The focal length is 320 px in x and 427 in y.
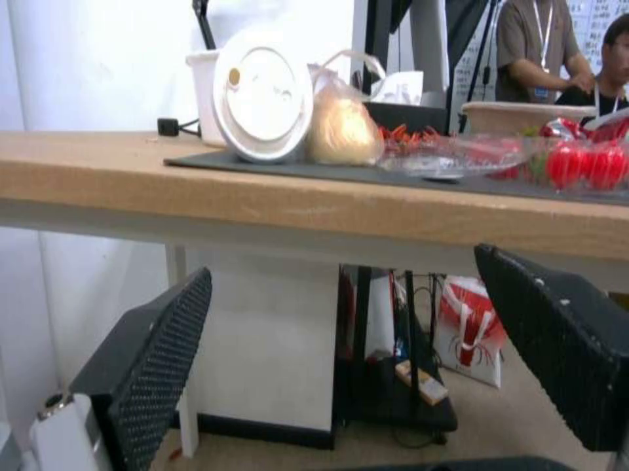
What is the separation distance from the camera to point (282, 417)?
1.013 metres

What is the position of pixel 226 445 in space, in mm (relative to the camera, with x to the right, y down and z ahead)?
(-284, 479, 1003)

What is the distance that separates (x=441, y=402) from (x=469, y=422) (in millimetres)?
150

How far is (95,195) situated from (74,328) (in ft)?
3.333

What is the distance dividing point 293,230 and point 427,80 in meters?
1.383

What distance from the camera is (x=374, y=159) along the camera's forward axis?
30.8 cm

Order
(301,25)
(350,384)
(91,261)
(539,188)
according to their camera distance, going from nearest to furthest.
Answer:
(539,188)
(301,25)
(91,261)
(350,384)

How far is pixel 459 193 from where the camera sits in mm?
216

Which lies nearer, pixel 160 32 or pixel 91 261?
pixel 160 32

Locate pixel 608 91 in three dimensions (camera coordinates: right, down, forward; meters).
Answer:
(1.424, -0.559, 1.557)

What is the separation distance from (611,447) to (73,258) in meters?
1.184

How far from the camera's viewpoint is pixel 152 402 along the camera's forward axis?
0.249 feet

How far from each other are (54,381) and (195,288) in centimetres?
125.4

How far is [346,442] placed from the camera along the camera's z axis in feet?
3.443

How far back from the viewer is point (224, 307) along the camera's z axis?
945 mm

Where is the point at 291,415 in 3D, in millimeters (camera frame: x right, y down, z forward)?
(-78, 410, 1010)

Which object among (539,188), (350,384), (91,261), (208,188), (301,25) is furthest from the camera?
(350,384)

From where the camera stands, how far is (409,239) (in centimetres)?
20.3

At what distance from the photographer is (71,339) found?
3.294 ft

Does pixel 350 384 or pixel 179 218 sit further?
pixel 350 384

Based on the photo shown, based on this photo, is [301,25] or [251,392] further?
[251,392]

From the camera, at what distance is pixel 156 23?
2.673 feet
